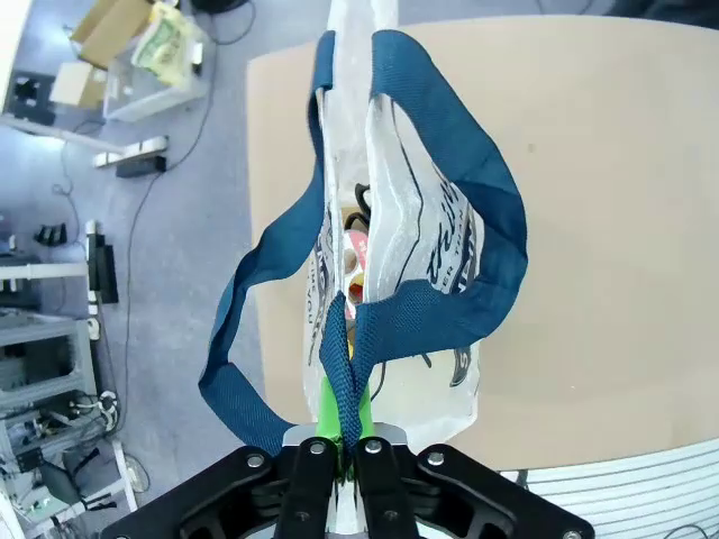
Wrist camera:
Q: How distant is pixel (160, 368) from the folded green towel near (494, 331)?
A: This photo doesn't show any folded green towel.
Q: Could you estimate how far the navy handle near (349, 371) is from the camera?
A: 0.13m, roughly.
